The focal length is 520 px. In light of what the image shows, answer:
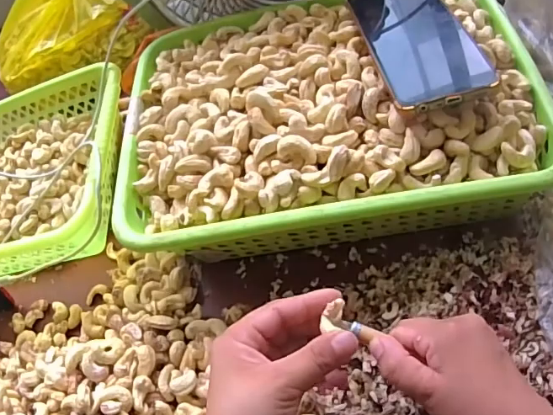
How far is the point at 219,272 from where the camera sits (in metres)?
0.447

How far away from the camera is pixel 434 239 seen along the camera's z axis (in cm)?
42.1

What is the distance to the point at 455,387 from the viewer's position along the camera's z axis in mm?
263

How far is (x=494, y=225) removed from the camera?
0.410 meters

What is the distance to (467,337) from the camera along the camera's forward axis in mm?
274

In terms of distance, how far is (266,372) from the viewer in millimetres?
272

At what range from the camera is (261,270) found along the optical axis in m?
0.440
